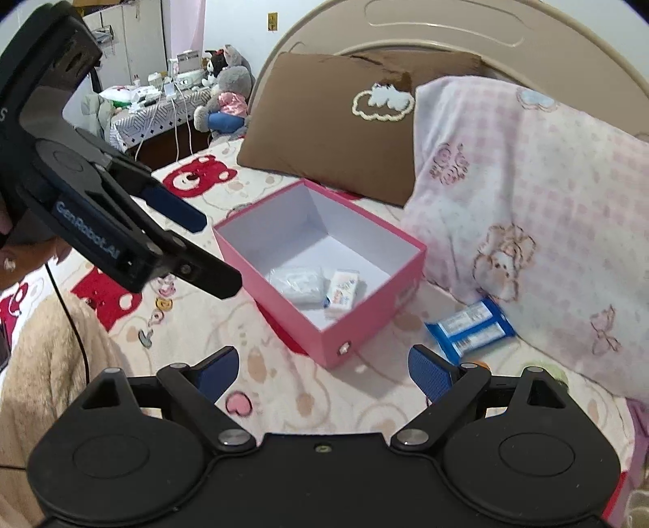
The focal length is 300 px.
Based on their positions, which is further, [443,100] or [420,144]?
[420,144]

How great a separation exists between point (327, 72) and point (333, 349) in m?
0.676

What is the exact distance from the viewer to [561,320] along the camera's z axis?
0.347 meters

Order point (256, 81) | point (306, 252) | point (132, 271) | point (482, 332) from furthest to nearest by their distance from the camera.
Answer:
point (256, 81) > point (306, 252) > point (482, 332) > point (132, 271)

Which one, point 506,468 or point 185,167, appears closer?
point 506,468

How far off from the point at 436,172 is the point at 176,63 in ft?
5.133

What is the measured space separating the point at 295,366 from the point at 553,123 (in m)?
0.543

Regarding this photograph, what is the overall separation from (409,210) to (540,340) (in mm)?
318

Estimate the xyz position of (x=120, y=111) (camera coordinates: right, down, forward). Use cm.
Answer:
(-105.5, -88.6, 113.2)

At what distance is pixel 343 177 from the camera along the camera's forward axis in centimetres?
66.9

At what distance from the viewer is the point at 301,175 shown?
748mm

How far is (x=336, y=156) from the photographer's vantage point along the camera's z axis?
655 millimetres

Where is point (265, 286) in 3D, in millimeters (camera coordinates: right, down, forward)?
(-76, 6, 403)

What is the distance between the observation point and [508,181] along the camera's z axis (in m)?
0.382

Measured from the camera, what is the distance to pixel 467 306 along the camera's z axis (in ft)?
1.517

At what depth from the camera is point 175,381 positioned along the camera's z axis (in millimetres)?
76

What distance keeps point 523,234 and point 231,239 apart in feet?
1.610

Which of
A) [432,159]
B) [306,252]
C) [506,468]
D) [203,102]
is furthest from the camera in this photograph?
[203,102]

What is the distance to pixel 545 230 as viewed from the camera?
0.359 m

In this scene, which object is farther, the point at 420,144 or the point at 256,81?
the point at 256,81

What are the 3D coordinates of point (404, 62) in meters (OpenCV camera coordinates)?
(0.171, -0.460, 0.496)

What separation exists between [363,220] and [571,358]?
416mm

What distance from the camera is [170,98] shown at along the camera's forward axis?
1093mm
